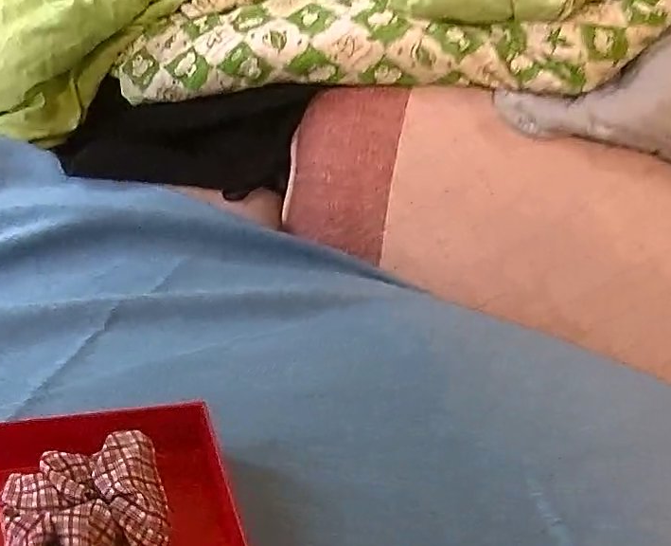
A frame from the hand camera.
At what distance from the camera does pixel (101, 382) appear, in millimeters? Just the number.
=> 335
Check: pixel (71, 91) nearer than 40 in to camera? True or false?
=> True.
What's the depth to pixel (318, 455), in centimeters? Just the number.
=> 31.9
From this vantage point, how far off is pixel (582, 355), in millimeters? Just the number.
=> 485
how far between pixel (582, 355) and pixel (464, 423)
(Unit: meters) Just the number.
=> 0.182
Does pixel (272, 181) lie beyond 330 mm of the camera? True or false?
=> True.
